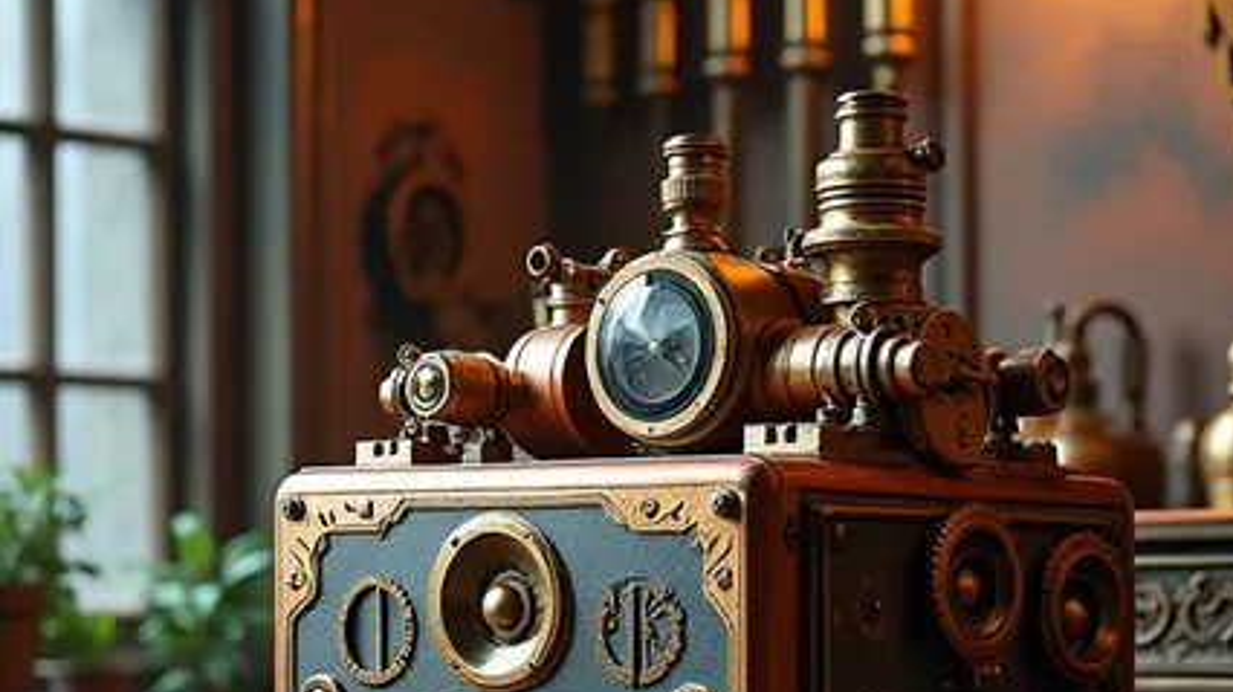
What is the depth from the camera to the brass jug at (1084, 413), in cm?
395.1
